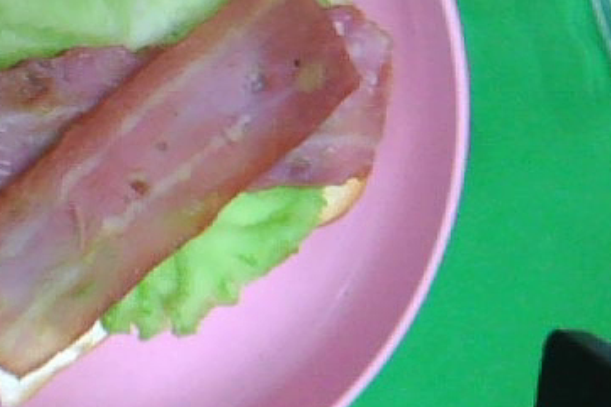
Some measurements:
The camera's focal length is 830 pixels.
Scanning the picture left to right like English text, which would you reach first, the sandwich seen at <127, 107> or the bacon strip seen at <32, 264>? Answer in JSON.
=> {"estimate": "the bacon strip"}
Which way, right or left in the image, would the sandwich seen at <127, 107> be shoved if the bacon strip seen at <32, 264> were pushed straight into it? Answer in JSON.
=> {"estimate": "right"}
